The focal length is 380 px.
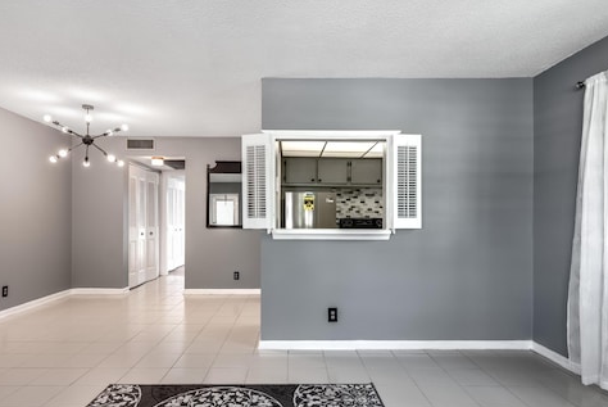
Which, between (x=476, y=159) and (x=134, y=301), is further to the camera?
(x=134, y=301)

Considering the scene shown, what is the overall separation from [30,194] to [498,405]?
5858 millimetres

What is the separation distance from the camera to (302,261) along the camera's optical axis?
11.7 feet

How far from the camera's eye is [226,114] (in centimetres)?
497

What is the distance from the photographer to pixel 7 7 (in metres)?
2.46

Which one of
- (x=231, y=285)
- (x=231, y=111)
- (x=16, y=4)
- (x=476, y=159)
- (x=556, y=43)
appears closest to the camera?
(x=16, y=4)

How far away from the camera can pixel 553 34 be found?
2866 mm

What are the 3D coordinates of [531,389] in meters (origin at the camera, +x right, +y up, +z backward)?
(1.64, -1.34, -2.66)

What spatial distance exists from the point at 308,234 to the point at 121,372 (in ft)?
6.40

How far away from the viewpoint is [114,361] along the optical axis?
10.2ft

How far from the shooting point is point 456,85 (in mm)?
3697

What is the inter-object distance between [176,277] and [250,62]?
6.04 m

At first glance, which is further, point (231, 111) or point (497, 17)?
point (231, 111)

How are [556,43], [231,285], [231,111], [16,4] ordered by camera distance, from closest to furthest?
[16,4], [556,43], [231,111], [231,285]

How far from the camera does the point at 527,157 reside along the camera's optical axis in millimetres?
3636

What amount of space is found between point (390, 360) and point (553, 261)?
1.66 meters

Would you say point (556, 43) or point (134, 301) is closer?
point (556, 43)

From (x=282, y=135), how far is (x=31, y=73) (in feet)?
7.91

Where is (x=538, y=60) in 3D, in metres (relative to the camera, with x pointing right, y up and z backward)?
(1.97, 1.19, -3.33)

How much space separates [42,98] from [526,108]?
5.04m

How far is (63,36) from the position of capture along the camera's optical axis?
9.34 ft

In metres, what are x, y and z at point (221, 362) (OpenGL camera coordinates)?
(-0.71, -1.37, -3.11)

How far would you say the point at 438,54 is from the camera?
319 centimetres
